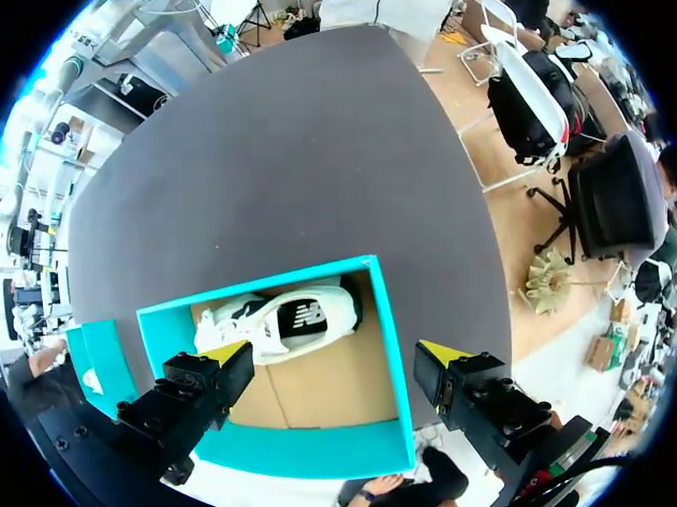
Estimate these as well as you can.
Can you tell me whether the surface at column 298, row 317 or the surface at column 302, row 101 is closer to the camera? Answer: the surface at column 298, row 317
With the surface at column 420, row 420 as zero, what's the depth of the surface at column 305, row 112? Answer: 6.9 centimeters
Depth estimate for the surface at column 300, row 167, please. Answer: 37.8 centimeters
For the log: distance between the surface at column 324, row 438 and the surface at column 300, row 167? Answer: 48.4 centimeters
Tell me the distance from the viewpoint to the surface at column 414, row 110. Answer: 36.4 centimeters
